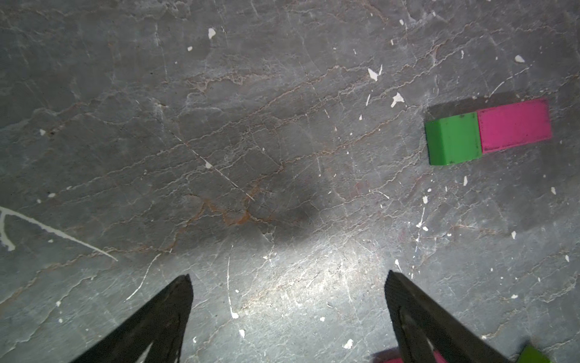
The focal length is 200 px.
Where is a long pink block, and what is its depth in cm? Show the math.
Location: (512, 125)
Edge pixels: (510, 104), (518, 145)
Apparent size = √((518 − 510)² + (145 − 104)²) = 42 px
True size ≈ 2.8 cm
Distance = focal length × true size ÷ apparent size = 200 × 2.8 ÷ 42 = 13.3 cm
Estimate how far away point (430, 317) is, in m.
0.07
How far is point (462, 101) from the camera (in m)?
0.15
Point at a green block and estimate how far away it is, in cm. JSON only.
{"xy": [454, 141], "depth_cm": 13.8}
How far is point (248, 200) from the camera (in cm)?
13.5
